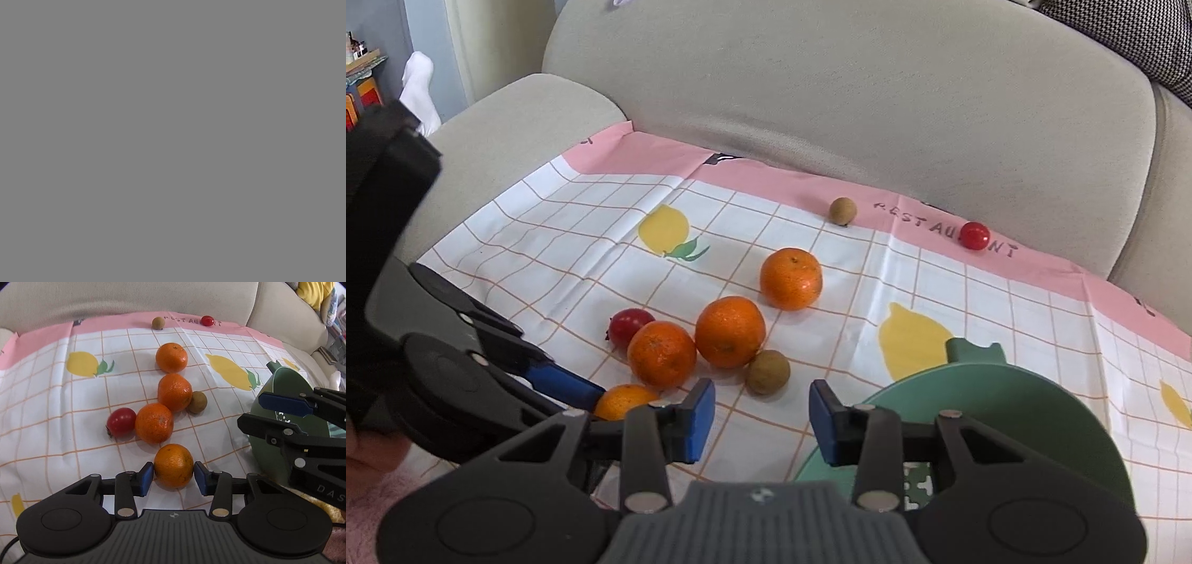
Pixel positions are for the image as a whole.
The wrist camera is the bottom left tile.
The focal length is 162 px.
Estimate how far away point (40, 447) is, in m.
0.140
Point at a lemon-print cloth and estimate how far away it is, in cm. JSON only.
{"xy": [54, 412], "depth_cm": 16.1}
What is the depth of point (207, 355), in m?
0.273
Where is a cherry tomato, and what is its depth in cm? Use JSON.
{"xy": [121, 422], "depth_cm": 16.3}
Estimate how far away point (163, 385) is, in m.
0.178
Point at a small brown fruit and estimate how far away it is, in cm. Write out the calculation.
Location: (197, 401)
Endpoints: (193, 414), (202, 392)
Apparent span = sqrt((202 - 193)**2 + (414 - 392)**2) = 24 px
True span ~ 3.1 cm
Distance from the camera = focal length * true span / apparent span = 162 * 3.1 / 24 = 20.9 cm
